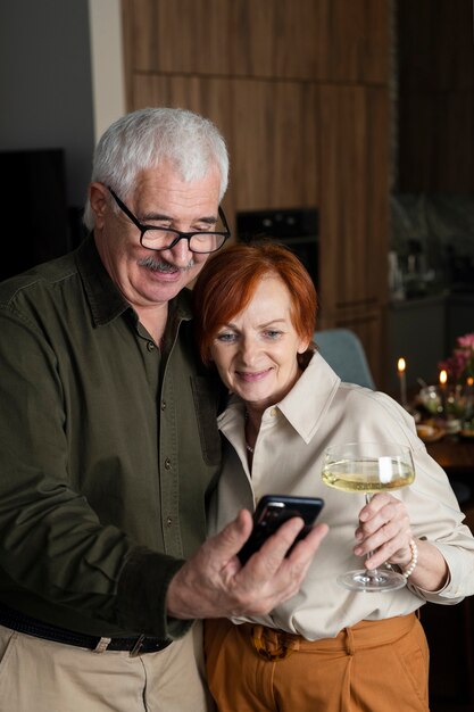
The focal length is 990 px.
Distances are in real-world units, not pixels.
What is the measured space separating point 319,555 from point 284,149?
3.78m

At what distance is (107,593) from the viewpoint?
1.36 meters

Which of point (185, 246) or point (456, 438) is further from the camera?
point (456, 438)

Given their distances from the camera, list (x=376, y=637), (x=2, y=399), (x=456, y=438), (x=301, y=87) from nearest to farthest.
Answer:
(x=2, y=399) → (x=376, y=637) → (x=456, y=438) → (x=301, y=87)

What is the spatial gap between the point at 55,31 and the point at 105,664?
344 cm

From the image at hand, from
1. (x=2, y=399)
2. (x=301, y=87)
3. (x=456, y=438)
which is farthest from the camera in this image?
(x=301, y=87)

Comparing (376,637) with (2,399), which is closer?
(2,399)

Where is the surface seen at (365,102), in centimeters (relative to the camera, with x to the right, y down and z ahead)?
(74, -145, 570)

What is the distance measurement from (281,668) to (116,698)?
292mm

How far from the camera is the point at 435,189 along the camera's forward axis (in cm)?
634

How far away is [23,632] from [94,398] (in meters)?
0.42

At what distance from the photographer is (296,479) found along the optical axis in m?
1.79

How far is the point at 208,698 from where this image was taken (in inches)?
74.4

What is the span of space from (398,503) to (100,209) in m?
0.70

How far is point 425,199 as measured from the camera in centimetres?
696

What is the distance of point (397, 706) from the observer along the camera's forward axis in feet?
5.80

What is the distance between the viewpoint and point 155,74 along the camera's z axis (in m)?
4.58

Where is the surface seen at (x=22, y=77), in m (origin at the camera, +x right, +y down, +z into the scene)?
(-1.01, -1.31, 4.68)

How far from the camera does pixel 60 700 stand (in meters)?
1.67

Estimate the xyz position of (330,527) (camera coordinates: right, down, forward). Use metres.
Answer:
(0.17, 0.30, 1.77)

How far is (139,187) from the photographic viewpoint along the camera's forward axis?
1607mm

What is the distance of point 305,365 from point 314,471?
237 mm
